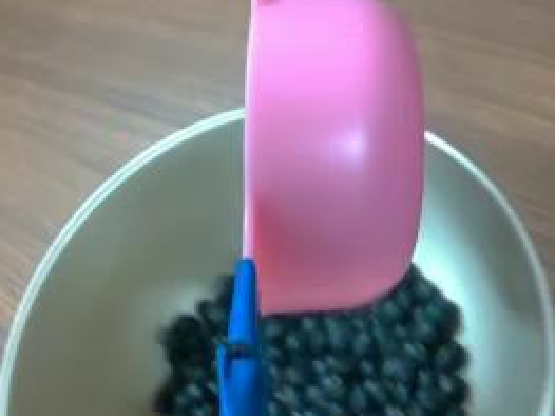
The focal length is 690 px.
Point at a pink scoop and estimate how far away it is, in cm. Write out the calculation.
Position in the image: (334, 110)
Edges: (244, 148), (422, 151)
Span in the image = √((422 - 244)² + (151 - 148)²) = 178 px
True span ≈ 3.5 cm
Distance = focal length · true span / span in the image = 690 · 3.5 / 178 = 13.6 cm
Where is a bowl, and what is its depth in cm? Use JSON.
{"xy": [146, 243], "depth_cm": 25.7}
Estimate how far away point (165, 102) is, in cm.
40.3
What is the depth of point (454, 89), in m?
0.33
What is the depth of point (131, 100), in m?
0.42
